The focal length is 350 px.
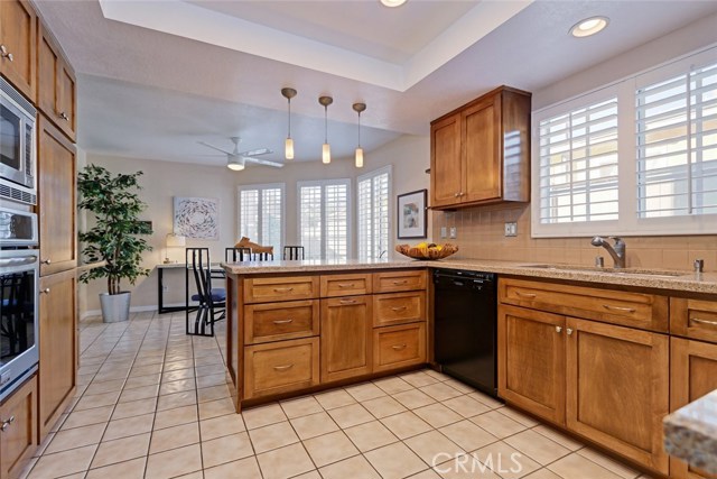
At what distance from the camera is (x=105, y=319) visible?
4773 mm

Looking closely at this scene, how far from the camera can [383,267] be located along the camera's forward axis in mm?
2664

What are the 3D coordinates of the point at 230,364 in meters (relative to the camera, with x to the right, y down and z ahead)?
(-1.00, 0.97, 2.73)

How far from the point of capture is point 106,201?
4.70 meters

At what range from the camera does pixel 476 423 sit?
208 cm

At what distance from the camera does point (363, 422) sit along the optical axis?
209 cm

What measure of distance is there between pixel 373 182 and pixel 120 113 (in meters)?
3.17

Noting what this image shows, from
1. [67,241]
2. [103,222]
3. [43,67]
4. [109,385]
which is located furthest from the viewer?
[103,222]

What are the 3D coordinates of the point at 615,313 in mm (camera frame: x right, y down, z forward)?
(1230, 354, 1670)

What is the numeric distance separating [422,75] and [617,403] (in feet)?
7.55

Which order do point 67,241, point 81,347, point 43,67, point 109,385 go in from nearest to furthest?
point 43,67
point 67,241
point 109,385
point 81,347

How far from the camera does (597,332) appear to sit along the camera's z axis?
1.74 m

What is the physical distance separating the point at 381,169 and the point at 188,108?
2506mm

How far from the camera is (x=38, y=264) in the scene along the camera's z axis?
168cm

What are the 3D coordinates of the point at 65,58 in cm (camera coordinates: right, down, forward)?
(-181, -112, 216)

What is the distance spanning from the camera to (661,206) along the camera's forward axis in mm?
2031

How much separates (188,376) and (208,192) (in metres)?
3.86

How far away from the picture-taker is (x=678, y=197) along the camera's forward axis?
77.2 inches

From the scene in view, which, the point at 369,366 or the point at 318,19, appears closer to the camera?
the point at 318,19

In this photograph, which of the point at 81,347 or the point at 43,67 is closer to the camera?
the point at 43,67

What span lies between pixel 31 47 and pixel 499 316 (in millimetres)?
2908

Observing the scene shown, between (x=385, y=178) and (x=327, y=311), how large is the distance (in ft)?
9.32

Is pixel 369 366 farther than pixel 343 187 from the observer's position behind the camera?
No
